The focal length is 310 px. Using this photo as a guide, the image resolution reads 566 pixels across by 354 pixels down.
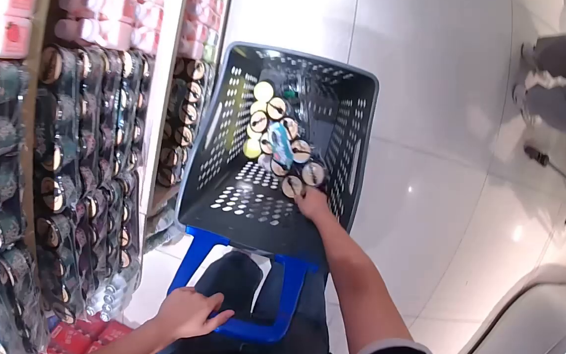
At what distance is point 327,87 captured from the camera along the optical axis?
1068mm

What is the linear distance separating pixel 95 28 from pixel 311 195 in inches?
22.12

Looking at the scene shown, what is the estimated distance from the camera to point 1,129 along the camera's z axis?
0.879 feet

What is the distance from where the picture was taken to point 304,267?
634 mm

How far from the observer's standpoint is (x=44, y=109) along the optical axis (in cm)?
37.8

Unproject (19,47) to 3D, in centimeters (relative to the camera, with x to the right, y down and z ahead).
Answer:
(-33.5, -16.6, 25.8)

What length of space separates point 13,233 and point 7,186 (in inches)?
3.42

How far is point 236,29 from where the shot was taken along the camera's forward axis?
43.64 inches

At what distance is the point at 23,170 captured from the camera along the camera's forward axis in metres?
0.33

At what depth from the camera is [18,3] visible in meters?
0.23

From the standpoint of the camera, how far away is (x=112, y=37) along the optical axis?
0.47m

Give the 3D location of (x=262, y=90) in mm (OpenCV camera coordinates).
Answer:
(-62, -282, 977)

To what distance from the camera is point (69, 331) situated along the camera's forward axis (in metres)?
1.28

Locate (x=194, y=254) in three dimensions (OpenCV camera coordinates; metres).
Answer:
(-0.171, 0.159, 0.586)
